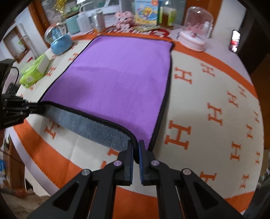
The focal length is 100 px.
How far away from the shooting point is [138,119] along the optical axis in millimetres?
181

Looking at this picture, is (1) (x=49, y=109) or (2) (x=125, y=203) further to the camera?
(1) (x=49, y=109)

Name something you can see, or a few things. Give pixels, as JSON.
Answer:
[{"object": "pink glass dome", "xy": [195, 31]}]

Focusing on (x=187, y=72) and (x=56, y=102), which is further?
(x=187, y=72)

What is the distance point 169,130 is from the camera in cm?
17.5

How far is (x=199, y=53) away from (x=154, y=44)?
0.559ft

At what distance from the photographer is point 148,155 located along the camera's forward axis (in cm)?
9.1

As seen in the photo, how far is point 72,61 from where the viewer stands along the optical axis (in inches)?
10.33

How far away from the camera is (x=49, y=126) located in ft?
0.60

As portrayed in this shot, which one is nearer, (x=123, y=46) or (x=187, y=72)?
(x=187, y=72)

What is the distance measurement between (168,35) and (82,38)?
1.260ft

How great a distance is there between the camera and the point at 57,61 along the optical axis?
0.912ft

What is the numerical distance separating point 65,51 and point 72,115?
0.36 meters

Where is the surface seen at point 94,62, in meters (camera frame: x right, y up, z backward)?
(-0.111, 0.146, -0.240)

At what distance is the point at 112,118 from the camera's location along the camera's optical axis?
0.18 meters

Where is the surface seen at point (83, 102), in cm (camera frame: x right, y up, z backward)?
(-10.8, 2.9, -19.7)

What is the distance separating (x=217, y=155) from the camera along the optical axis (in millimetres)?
151

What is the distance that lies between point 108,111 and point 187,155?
0.548ft
